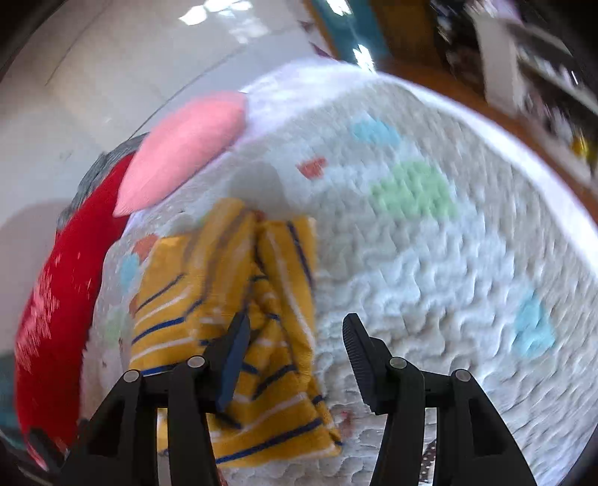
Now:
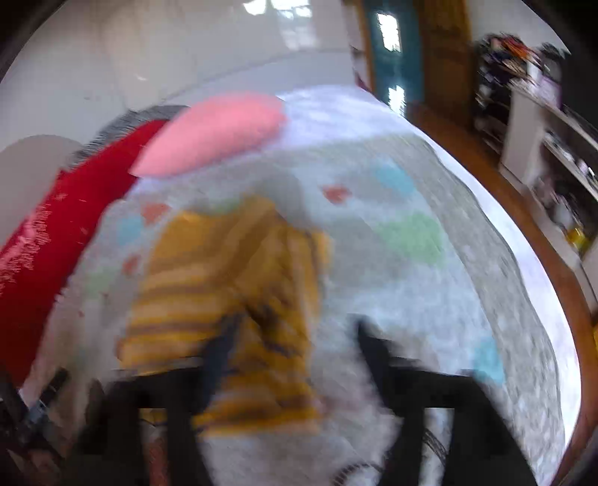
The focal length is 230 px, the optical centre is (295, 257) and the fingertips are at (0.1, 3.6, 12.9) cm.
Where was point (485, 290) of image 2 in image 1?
[511, 235]
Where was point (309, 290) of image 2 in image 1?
[297, 289]
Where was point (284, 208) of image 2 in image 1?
[264, 201]
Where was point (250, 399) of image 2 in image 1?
[258, 427]
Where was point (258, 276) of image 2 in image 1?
[240, 288]
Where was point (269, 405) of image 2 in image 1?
[278, 431]
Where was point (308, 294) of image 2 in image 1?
[296, 294]
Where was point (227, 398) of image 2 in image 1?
[235, 429]
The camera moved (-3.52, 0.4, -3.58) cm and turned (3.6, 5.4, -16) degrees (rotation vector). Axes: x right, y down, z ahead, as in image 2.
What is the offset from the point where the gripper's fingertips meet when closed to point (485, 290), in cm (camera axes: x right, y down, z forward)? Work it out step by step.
Same point in image 1: (511, 235)
Lens distortion: too large to triangulate
Depth by eye: about 17.9 cm
Right of the camera: about 20.1 cm
Down from the camera: about 3.5 cm
Offset = (right, down, depth) - fingertips = (20.1, 3.5, 17.9) - (0.1, 3.6, 12.9) = (20.0, -0.1, 5.0) cm
If I closed now, would that point be between the fingertips? no
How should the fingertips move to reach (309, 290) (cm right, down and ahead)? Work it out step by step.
Same point in image 1: (297, 289)
Lens distortion: small
Without the rotation = (297, 289) rotated by (-3.6, -5.4, 16) degrees = (264, 300)
Shift in x = 264 - 309 = -45 px
Pixels from centre = 264 - 295 = -31 px
Depth = (focal length * move right - pixels from centre * move ahead) / shift = (230 * (-3.52) - (-31) * (-3.58)) / (-45) = (-809.6 - 110.98) / (-45) = -920.58 / (-45) = 20.5 cm
Right of the camera = (x - centre x) * depth / focal length = (309 - 295) * 20.5 / 230 = 1.2 cm
Down from the camera = (y - centre y) * depth / focal length = (290 - 257) * 20.5 / 230 = 2.9 cm
Offset = (right, down, depth) - fingertips = (1.2, 2.9, 20.5) - (0.1, 3.6, 12.9) = (1.1, -0.7, 7.6) cm
If I closed now, would that point be between the fingertips? no
